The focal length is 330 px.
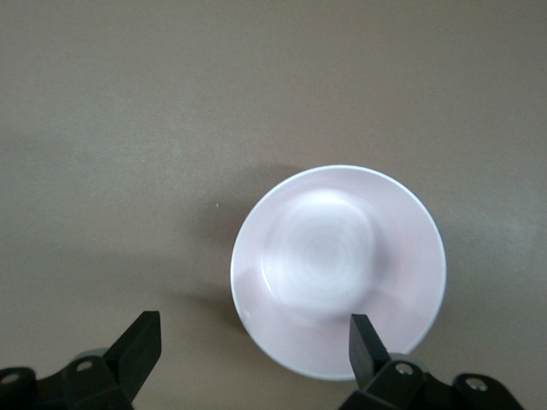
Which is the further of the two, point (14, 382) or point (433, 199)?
point (433, 199)

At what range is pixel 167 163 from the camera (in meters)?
0.222

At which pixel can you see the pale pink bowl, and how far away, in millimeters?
[338, 266], 224 millimeters

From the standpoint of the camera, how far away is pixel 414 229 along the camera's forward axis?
201 millimetres

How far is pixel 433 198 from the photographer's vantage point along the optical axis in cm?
23.1

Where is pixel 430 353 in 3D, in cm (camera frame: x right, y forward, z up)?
(11.0, 23.4, -10.3)

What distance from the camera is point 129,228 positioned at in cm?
22.3

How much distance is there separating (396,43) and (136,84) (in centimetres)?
17.8

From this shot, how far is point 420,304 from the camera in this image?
0.654ft

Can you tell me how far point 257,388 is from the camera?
0.230 metres

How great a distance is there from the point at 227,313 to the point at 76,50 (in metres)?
0.203

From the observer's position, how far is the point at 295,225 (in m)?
0.220

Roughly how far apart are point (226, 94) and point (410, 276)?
170 mm

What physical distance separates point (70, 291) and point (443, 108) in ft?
0.934

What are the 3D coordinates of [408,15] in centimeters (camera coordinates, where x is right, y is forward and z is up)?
(9.0, 22.5, 13.2)

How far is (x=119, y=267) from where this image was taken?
22.4cm

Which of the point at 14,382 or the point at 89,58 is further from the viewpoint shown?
the point at 89,58
